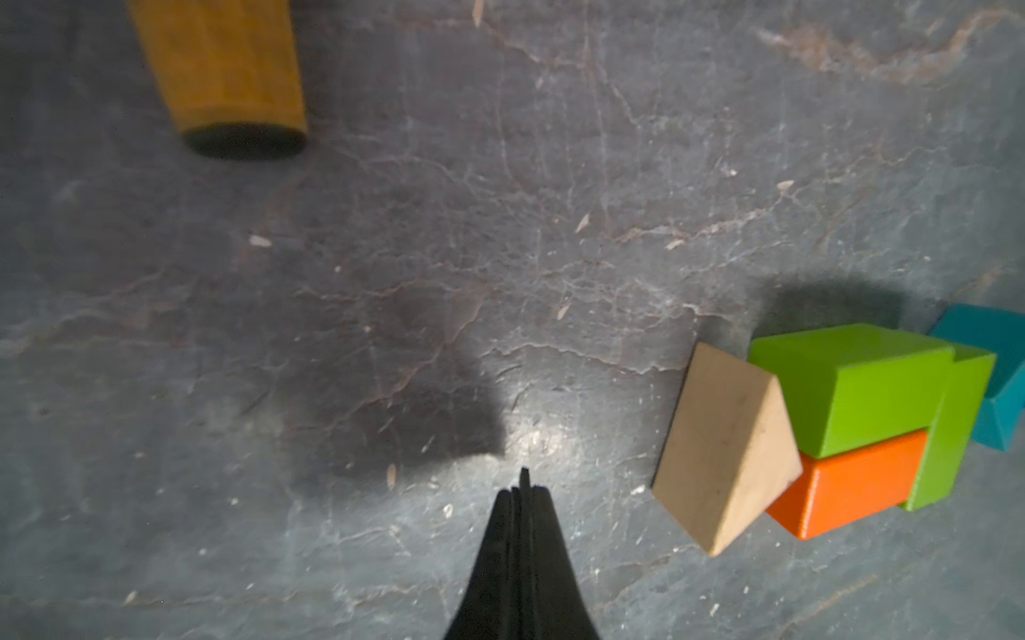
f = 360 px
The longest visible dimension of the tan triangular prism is 0.057m.
